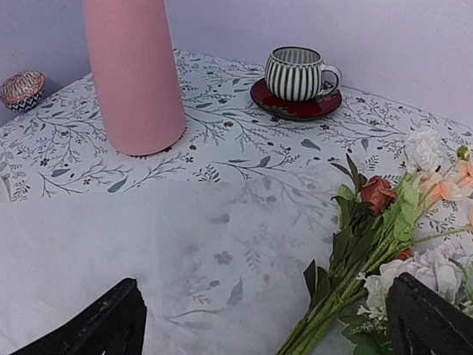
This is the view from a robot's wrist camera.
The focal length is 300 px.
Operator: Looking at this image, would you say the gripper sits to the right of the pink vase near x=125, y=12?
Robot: Yes
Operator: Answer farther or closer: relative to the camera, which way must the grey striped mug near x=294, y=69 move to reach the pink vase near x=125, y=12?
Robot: Closer
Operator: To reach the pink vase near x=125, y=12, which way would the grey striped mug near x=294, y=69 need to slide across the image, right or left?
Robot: Left
